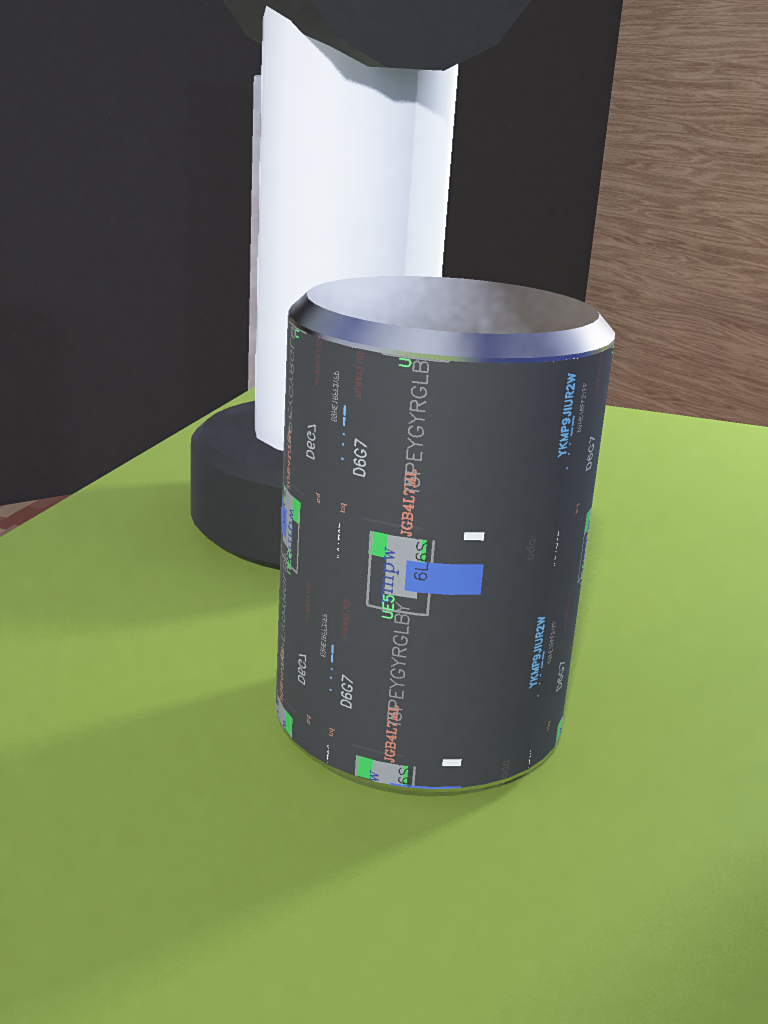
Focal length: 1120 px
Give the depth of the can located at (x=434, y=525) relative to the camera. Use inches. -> The camera is 9.2 in from the can located at (x=434, y=525).
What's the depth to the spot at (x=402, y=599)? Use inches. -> The spot at (x=402, y=599) sits about 9.5 in away.
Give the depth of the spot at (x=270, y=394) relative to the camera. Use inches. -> About 15.1 in from the camera.
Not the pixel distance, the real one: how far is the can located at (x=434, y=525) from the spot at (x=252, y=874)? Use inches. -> About 3.2 in.
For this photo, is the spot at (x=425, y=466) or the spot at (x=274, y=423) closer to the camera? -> Pretty sure it's the spot at (x=425, y=466).
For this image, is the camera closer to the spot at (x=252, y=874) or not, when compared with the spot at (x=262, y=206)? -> Yes.
